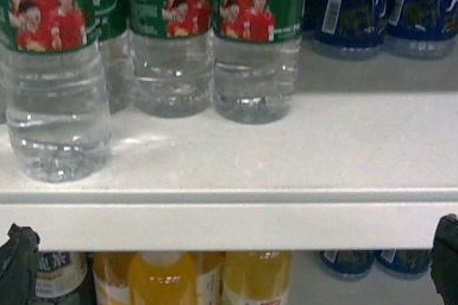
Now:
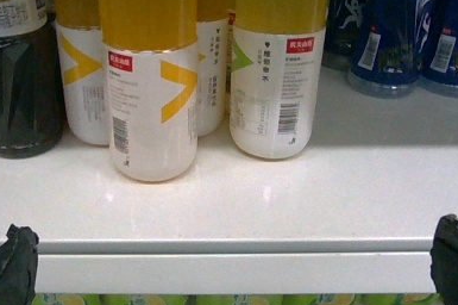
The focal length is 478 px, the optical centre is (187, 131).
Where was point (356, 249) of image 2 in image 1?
out of view
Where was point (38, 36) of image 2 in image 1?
[82, 287]
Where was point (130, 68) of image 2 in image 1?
out of view
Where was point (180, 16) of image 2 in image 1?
[185, 302]
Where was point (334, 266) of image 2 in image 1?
out of view
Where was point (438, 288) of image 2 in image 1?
on the gripper
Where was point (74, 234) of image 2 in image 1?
out of view
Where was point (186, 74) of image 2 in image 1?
out of view
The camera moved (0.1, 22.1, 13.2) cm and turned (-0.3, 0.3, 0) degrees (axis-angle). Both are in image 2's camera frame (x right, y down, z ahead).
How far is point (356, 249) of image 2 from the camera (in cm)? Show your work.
Same point in image 1: out of view, so can't triangulate
Depth by eye ~ 30.2 cm
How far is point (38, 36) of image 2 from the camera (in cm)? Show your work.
Same point in image 1: (82, 287)
Lens distortion: small
Corrected for the turn = (82, 287) rotated by (0.3, -0.3, 0) degrees = (80, 284)
Shift in y = 284 - 36 = 248 px
Pixels from centre = 284 - 131 = 153 px
Depth = (focal length * move down - pixels from centre * move ahead) / shift = (478 * 22.1 - 153 * 13.2) / 248 = (10563.8 - 2019.6) / 248 = 8544.2 / 248 = 34.5 cm
